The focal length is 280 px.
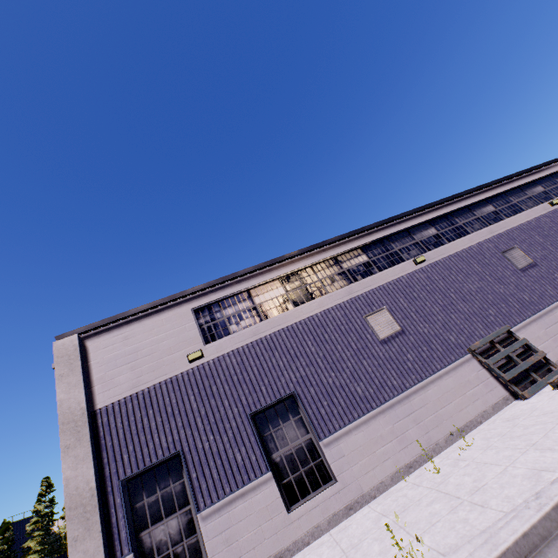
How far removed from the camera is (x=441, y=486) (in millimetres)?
5867

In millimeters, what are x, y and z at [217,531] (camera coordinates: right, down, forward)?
(-1478, 6068, 6707)

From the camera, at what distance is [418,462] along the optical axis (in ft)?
25.3

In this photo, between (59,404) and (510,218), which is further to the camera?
(510,218)

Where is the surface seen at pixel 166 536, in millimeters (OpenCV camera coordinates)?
(-2696, 6201, 6715)

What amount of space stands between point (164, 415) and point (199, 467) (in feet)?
5.60

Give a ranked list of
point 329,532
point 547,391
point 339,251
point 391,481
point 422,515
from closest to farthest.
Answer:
1. point 422,515
2. point 329,532
3. point 391,481
4. point 547,391
5. point 339,251

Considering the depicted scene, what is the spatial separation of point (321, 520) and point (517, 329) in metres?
9.26

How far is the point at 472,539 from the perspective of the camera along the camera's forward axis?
3777 millimetres

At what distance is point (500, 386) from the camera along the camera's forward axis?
898 centimetres

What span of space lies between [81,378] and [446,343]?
38.4ft

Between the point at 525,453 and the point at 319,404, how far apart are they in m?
4.65

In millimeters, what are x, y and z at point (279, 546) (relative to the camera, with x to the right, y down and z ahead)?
(10, 6349, 6629)

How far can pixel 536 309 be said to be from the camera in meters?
10.7

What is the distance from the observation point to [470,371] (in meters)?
9.19

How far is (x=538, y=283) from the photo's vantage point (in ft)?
37.1

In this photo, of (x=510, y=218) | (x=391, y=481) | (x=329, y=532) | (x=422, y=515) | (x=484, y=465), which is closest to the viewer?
(x=422, y=515)

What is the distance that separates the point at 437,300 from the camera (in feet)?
34.8

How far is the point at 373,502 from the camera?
7.05m

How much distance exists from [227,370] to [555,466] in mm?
7384

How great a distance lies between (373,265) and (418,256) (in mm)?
1982

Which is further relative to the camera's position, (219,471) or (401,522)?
(219,471)
